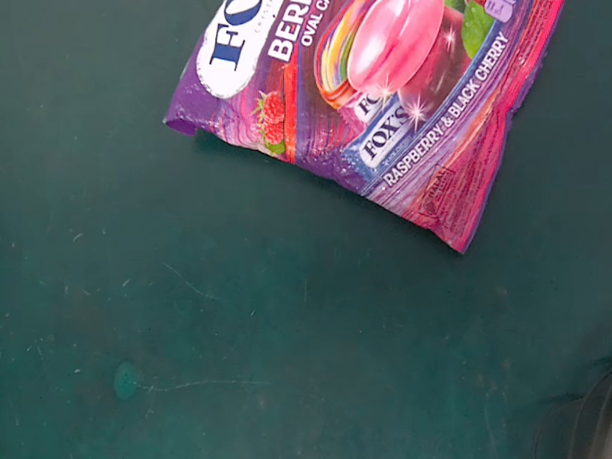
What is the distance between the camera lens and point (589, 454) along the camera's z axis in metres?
0.17

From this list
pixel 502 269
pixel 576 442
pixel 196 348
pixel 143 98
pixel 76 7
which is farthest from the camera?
pixel 76 7

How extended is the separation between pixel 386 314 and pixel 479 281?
4.1 cm

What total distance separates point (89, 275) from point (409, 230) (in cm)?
15.6

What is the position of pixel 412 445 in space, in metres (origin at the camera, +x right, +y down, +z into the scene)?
(0.044, 0.082, 0.201)

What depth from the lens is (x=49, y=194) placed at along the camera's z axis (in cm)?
27.0

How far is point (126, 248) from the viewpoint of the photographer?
252 millimetres

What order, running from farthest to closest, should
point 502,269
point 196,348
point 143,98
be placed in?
point 143,98
point 196,348
point 502,269

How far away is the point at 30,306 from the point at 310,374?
0.14 metres

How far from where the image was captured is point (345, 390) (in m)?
0.21

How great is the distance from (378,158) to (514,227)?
0.214 ft

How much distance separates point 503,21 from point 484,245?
89mm

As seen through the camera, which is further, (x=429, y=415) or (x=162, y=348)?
(x=162, y=348)

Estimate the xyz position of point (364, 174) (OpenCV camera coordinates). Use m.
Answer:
(0.026, -0.022, 0.212)

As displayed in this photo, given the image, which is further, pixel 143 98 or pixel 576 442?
pixel 143 98

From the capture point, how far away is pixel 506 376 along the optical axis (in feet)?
0.65

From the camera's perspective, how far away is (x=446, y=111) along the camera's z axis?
0.21 m

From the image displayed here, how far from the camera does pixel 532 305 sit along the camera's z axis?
8.01 inches

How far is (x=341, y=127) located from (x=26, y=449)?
19.9cm

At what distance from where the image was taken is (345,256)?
0.23 meters

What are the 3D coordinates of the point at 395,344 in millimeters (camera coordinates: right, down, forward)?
(39, 46, 212)

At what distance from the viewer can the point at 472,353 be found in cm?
20.4
